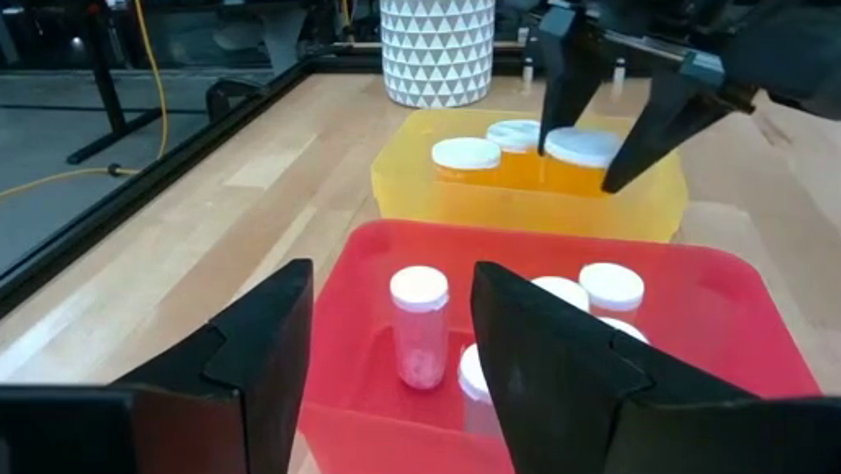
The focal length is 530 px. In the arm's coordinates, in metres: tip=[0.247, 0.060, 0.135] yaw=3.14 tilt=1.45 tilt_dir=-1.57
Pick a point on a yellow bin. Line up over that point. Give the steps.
Yellow bin: at (634, 214)
Spot straight below the gripper: below the picture
Gap right in the picture ≈ 0.140 m
Gap up in the picture ≈ 0.161 m
Picture right, in the arm's axes = (cos(yaw), sin(yaw)) = (cos(3.14), sin(3.14)) = (-1.000, 0.002)
Picture up, in the arm's axes = (-sin(yaw), cos(yaw)) = (-0.002, -1.000)
Move = gap right × picture right + gap up × picture up = 0.140 × (-1.000, 0.002) + 0.161 × (-0.002, -1.000) = (-0.140, -0.161) m
Target = tip + move = (0.247, 0.060) + (-0.140, -0.161) = (0.107, -0.101) m
Distance to move = √((-0.140)² + (-0.161)²) = 0.213 m
Lined up before moving (within 0.02 m)? 0.213 ≥ 0.02, so no
